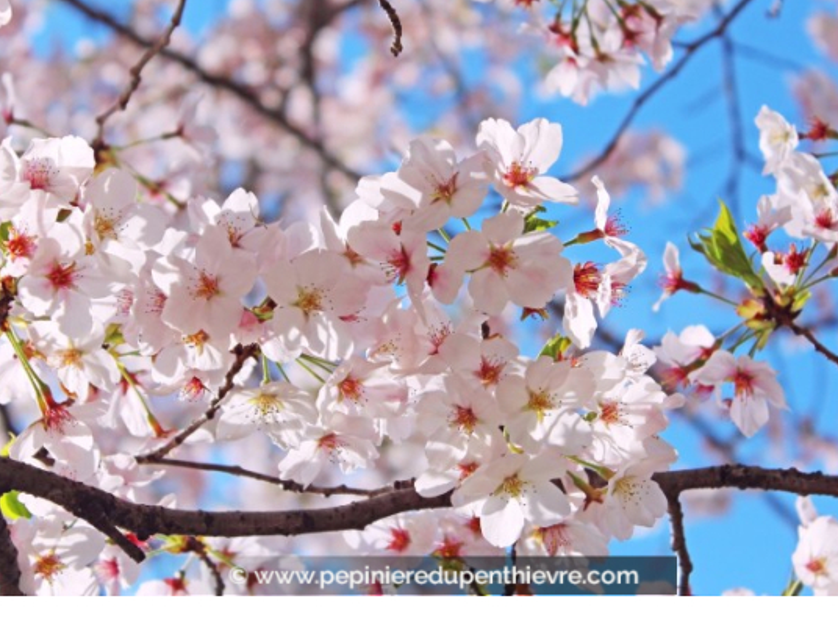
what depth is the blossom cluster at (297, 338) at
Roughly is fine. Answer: Its depth is about 44 centimeters.
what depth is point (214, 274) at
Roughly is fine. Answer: Its depth is about 44 centimeters.
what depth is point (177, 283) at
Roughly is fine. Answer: Its depth is about 44 centimeters.
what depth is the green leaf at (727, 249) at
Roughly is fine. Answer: Its depth is about 53 centimeters.
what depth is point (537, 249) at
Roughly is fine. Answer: Its depth is about 44 centimeters.
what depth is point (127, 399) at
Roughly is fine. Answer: Its depth is about 51 centimeters.
